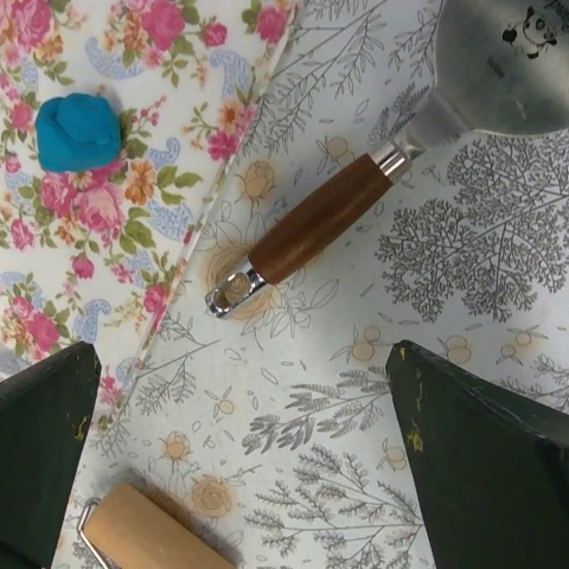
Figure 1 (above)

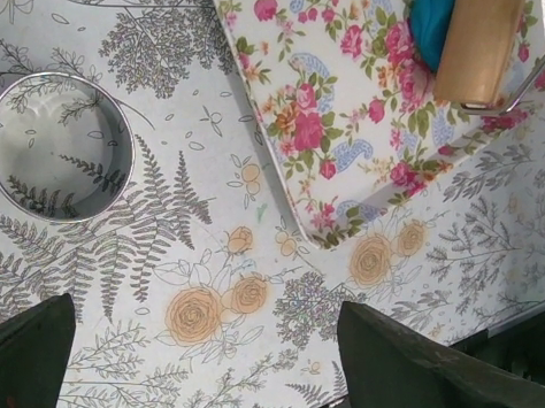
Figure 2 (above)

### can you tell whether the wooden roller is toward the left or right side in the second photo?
Right.

